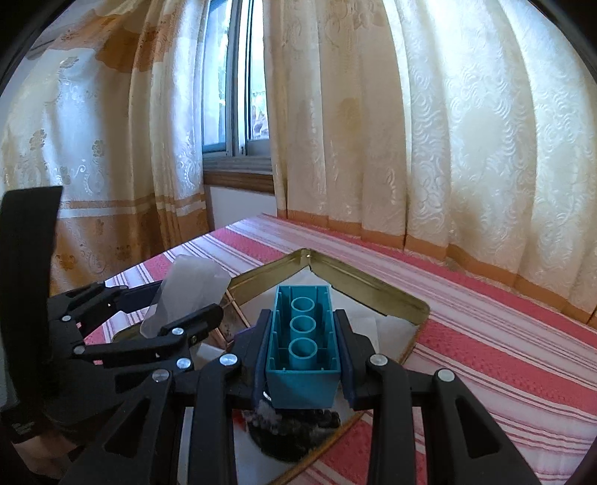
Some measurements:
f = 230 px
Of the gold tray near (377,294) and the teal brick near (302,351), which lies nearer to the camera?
teal brick
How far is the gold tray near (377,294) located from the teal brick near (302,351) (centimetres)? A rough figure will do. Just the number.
19
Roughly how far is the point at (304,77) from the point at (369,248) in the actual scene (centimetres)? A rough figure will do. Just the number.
38
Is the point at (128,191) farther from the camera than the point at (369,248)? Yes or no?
yes
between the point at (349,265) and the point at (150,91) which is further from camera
point at (150,91)
